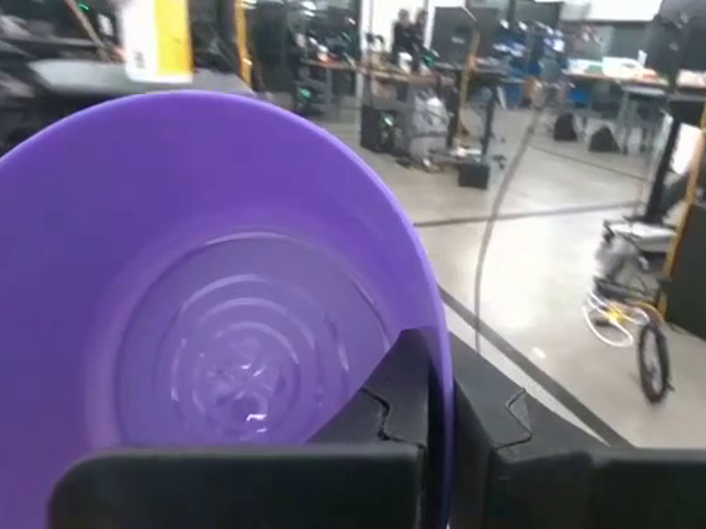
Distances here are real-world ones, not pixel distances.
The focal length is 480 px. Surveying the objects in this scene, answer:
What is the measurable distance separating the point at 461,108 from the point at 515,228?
176.9cm

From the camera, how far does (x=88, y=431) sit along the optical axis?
13.1 cm

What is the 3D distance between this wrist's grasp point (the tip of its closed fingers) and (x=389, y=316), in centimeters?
1.9

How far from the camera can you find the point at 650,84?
277.4cm

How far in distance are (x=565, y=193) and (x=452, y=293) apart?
221.3cm

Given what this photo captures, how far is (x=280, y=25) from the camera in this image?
16.358 feet

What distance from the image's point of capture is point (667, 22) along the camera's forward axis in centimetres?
246.6

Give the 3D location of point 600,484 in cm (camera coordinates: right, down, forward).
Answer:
(1.9, 1.7, 3.5)

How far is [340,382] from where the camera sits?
129 mm

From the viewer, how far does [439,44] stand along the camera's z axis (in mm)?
4486

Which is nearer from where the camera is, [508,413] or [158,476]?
[158,476]

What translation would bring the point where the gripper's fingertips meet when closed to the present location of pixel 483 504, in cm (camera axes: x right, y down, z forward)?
(-0.1, 1.3, -4.5)

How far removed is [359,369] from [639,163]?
18.946 ft

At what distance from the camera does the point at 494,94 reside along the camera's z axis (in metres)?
4.510

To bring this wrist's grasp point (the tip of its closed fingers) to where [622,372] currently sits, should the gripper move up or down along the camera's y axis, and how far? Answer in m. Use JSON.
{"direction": "down", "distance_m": 0.415}

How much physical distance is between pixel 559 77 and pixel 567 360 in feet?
13.481

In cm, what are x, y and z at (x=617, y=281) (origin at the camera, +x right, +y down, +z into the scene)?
(146.0, 9.4, 252.3)

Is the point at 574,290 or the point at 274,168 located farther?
the point at 574,290

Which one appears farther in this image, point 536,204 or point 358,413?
point 536,204

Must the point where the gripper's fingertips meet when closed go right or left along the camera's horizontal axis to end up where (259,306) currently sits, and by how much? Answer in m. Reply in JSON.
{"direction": "left", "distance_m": 0.045}

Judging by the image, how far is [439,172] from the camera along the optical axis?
4.446 m

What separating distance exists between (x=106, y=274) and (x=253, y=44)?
5.493 m

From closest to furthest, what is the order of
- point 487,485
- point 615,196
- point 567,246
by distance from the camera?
point 487,485, point 567,246, point 615,196

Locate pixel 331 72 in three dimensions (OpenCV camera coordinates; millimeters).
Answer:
(-220, -2080, 5209)

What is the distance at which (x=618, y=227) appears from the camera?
2.916 metres

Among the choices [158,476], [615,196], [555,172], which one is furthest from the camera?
[555,172]
